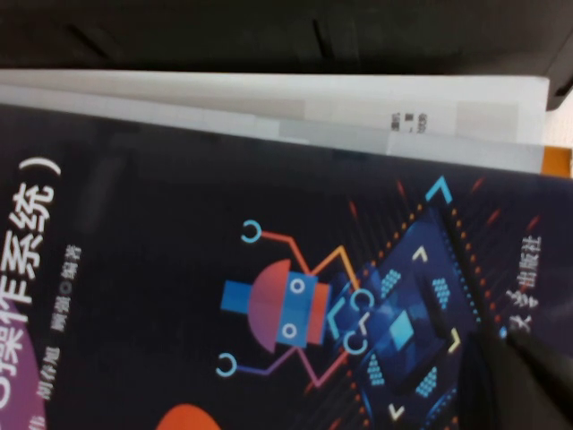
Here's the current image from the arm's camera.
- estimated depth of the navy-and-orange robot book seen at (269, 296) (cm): 15
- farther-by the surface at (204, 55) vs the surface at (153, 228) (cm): 3
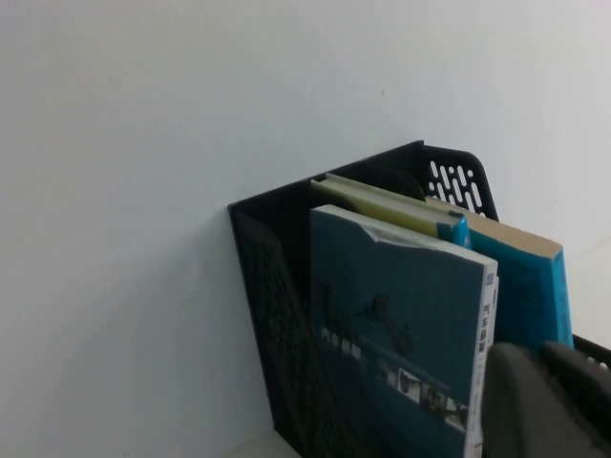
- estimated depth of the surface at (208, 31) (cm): 49
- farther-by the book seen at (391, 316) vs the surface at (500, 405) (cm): 36
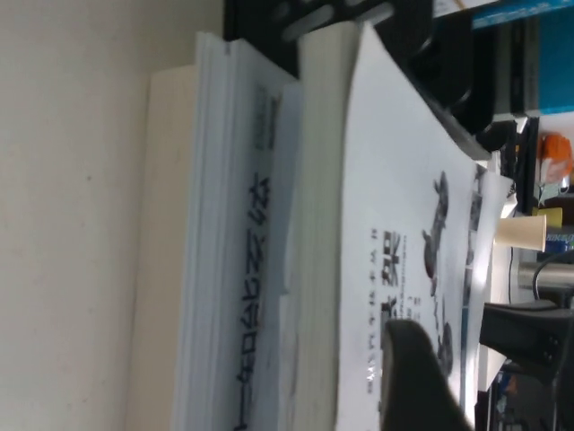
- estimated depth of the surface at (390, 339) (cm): 10
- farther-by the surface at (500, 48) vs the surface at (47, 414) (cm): 17
